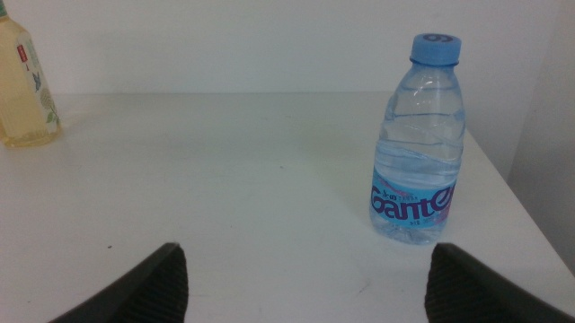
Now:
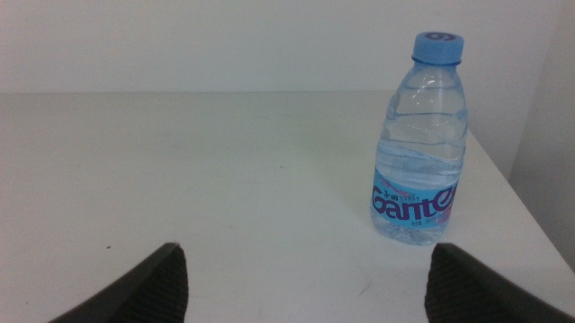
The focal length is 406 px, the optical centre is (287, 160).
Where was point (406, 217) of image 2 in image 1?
[404, 217]
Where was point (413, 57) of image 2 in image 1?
[411, 59]
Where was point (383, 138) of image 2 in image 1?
[381, 139]
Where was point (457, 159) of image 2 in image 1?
[455, 159]
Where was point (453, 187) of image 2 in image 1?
[451, 187]
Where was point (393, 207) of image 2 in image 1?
[392, 207]
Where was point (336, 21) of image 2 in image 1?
[335, 22]
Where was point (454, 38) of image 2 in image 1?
[451, 39]
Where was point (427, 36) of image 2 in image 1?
[425, 37]
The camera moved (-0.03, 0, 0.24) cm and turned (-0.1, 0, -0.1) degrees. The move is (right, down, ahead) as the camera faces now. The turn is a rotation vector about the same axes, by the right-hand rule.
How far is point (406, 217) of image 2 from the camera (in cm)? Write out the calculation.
Same point in image 1: (404, 217)
Lens distortion: small
Corrected for the turn = (404, 217) rotated by (0.1, 0, 0.1) degrees = (404, 216)
Shift in x = 404 - 406 = -2 px, too small to triangulate
Estimated depth ≈ 32.1 cm
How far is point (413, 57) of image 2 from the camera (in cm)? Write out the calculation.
Same point in image 1: (411, 59)
Lens distortion: small
Corrected for the turn = (411, 59) rotated by (0.1, 0, 0.1) degrees = (411, 58)
Shift in x = 411 - 413 = -2 px, too small to triangulate
Estimated depth ≈ 27.7 cm
